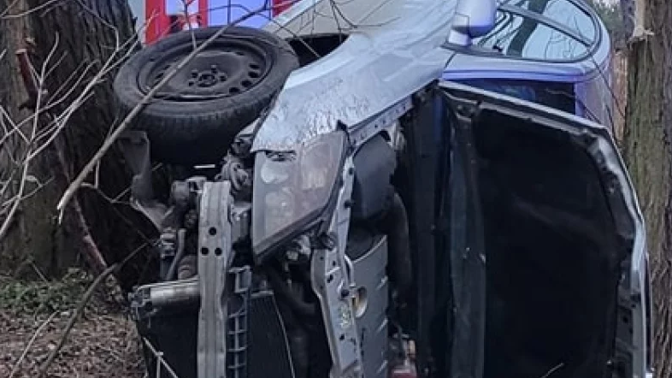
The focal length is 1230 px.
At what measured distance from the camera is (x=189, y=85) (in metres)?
3.97

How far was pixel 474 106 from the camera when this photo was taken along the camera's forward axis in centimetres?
385

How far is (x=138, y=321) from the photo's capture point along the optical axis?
3308 mm

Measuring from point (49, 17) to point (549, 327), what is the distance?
2.76m

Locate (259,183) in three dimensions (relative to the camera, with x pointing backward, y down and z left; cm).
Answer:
(-330, -1, 21)

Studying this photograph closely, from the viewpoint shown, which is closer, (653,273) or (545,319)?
(545,319)

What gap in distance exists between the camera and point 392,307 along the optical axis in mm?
3994

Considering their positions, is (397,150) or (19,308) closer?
(397,150)

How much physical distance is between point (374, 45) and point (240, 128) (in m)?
0.53

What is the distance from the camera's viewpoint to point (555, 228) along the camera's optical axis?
4.13 m

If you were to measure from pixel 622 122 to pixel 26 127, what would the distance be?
280cm

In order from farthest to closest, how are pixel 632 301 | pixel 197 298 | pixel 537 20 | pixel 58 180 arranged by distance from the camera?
pixel 58 180
pixel 537 20
pixel 632 301
pixel 197 298

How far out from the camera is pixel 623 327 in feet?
12.8

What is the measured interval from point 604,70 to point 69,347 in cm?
268

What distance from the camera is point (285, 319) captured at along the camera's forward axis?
335 cm

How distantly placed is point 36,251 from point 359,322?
348cm

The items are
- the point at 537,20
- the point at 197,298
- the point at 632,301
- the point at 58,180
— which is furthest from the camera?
the point at 58,180

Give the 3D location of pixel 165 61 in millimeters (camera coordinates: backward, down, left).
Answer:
(-4170, -436, 581)

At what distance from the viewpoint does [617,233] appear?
391 centimetres

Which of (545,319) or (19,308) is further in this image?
(19,308)

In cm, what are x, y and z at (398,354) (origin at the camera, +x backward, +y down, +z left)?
(-394, 53, -20)

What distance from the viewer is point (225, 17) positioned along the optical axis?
20.4 feet

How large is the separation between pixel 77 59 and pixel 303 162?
8.58 feet
